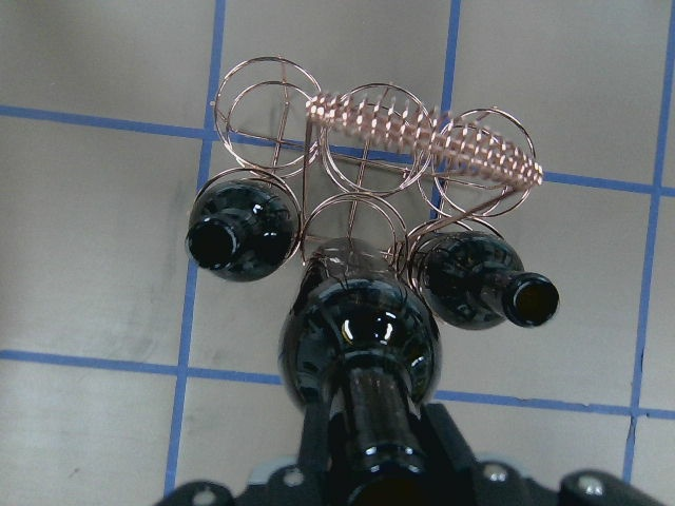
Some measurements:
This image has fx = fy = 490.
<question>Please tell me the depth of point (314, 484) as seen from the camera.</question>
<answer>Around 11 cm.</answer>
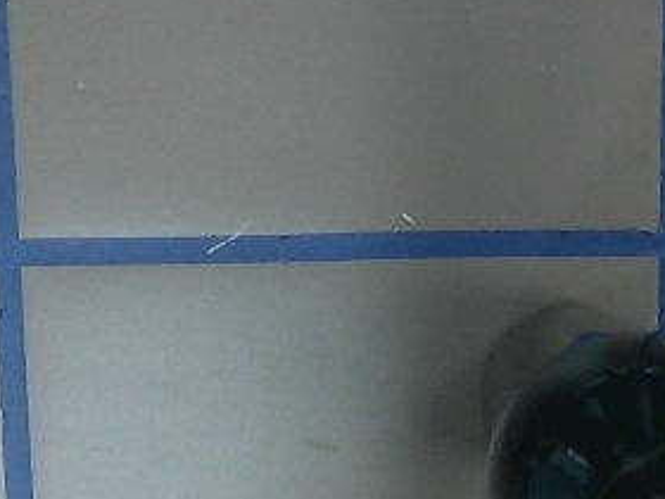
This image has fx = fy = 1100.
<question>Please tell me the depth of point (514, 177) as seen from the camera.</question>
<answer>Around 40 cm.</answer>
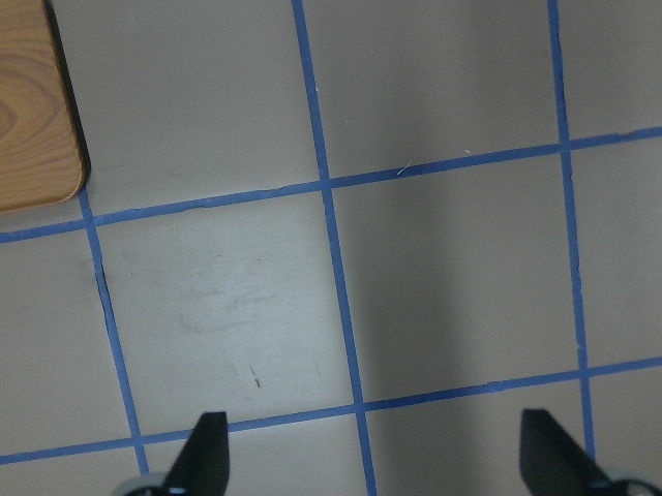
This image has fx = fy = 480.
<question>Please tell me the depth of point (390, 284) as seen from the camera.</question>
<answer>Around 49 cm.</answer>
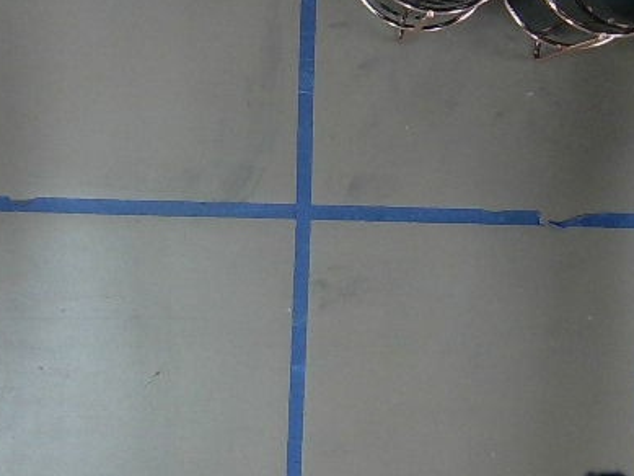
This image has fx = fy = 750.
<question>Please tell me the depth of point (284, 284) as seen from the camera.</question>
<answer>Around 49 cm.</answer>
